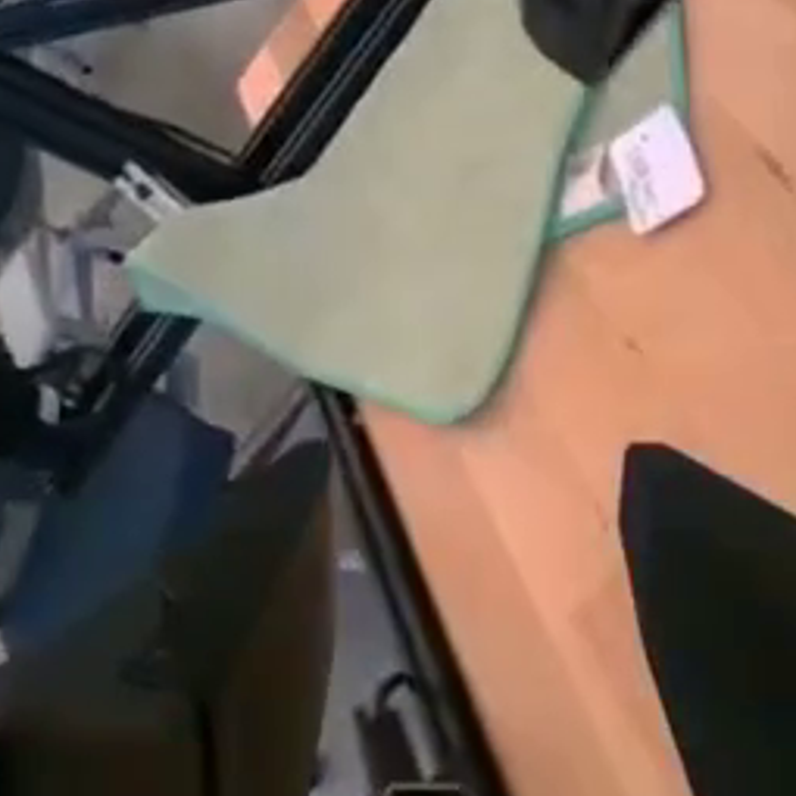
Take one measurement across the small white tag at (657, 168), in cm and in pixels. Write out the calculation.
Physical size ≈ 3.7 cm
Edge pixels: (615, 184), (694, 155)
Apparent size = √((694 − 615)² + (184 − 155)²) = 84 px
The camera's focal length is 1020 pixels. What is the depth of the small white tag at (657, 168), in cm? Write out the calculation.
Distance from the camera = focal length × physical size / apparent size = 1020 × 3.7 / 84 = 44.9 cm
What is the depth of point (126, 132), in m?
0.628
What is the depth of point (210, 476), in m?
1.535
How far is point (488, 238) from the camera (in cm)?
49.9
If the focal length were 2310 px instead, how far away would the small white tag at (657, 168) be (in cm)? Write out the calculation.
Distance from the camera = focal length × physical size / apparent size = 2310 × 3.7 / 84 = 101.8 cm
